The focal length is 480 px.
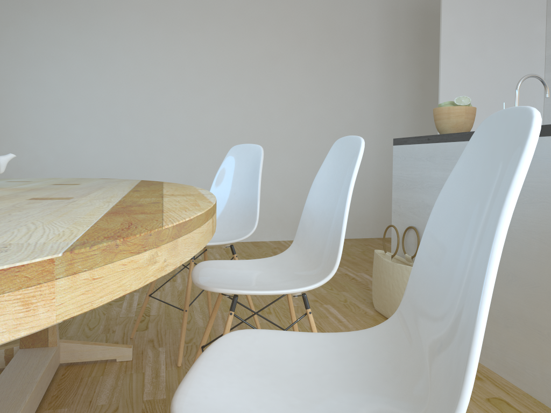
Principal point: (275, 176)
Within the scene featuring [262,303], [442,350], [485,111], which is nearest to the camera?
[442,350]

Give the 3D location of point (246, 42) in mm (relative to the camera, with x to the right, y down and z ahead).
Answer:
(-290, -1330, 4713)

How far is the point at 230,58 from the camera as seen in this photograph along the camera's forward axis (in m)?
4.69

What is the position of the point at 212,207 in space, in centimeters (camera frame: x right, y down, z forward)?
(-13, 6, 98)

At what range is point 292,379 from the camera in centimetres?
81

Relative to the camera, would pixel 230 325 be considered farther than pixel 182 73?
No

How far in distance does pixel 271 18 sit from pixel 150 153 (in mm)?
1799

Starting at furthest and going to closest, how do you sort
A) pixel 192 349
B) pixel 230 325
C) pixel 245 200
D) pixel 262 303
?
1. pixel 262 303
2. pixel 245 200
3. pixel 192 349
4. pixel 230 325

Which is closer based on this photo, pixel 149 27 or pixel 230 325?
pixel 230 325

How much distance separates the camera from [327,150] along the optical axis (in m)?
4.95

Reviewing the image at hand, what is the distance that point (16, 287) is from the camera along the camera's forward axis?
0.42m

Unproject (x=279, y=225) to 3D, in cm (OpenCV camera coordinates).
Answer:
(4, 50, 486)

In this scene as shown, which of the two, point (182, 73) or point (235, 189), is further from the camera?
point (182, 73)

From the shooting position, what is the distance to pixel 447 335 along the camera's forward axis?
71 cm

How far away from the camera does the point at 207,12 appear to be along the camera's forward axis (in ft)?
15.2

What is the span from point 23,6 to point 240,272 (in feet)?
12.8

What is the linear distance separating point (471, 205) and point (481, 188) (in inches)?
1.4

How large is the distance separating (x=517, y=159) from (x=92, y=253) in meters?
0.51

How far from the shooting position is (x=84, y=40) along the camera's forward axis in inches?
172

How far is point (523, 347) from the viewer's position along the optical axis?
1.71 metres

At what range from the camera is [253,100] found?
4751mm

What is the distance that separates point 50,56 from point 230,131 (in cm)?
176

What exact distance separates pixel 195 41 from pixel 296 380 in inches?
166
